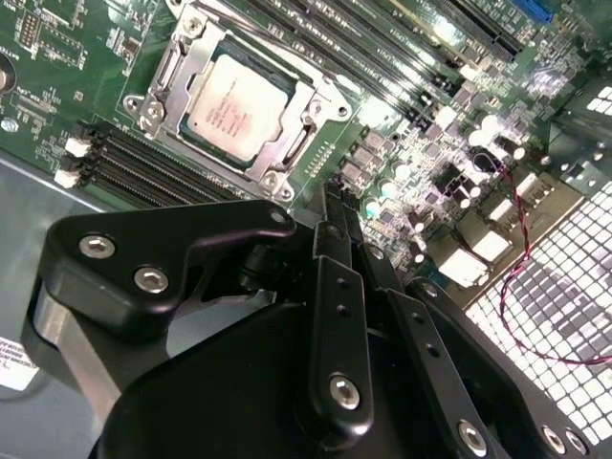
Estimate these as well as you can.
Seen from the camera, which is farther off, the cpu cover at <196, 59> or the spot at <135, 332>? the cpu cover at <196, 59>
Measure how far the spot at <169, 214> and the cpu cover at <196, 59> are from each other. about 4.8 inches
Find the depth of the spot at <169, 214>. about 3.5 inches
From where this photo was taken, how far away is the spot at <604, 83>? about 7.1 inches
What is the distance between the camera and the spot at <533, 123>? about 7.9 inches
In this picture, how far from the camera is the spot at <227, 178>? about 8.5 inches
